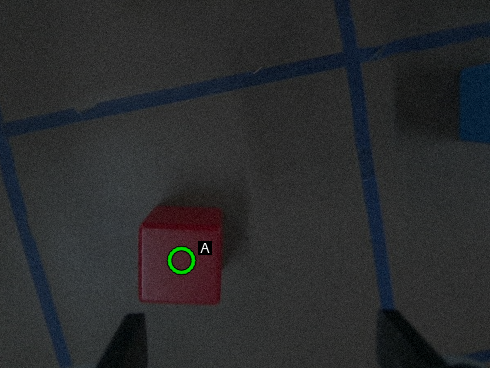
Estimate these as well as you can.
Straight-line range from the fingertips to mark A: 3.1 in.
